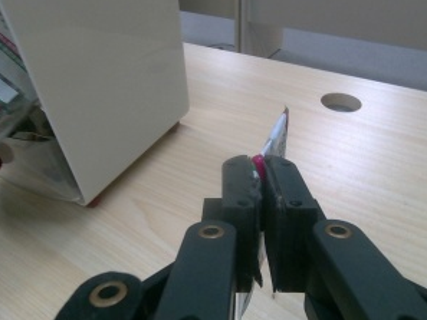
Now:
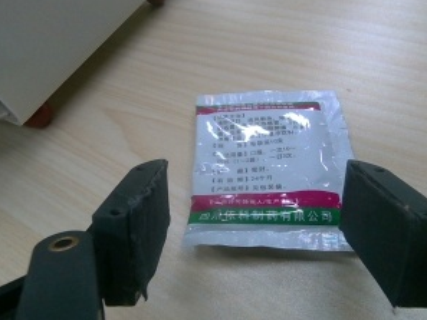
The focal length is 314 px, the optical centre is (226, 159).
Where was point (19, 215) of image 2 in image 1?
[76, 262]
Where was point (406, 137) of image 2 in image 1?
hidden
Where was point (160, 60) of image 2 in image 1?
[171, 171]
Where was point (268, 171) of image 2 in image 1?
hidden
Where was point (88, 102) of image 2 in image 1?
[123, 193]
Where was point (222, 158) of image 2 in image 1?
hidden
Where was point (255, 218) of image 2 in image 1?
hidden
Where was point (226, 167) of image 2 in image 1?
hidden
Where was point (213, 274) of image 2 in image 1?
hidden
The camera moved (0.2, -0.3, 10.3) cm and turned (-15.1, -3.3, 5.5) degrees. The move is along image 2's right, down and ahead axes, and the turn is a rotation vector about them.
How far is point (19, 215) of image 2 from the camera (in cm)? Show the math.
In image 1: (76, 262)
Lens distortion: small
Without the rotation = (76, 262) rotated by (15.1, 3.3, -5.5) degrees = (111, 186)
Parallax in x = 111 - 19 = 92 px
Pixels from centre = 111 - 226 = -115 px
Depth = (focal length * move right - pixels from centre * move ahead) / parallax = (314 * 0.2 - (-115) * 10.3) / 92 = (62.8 - (-1184.5)) / 92 = 1247.3 / 92 = 13.6 cm
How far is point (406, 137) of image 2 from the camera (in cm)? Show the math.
In image 1: hidden, so can't triangulate
Depth ~ 13.7 cm
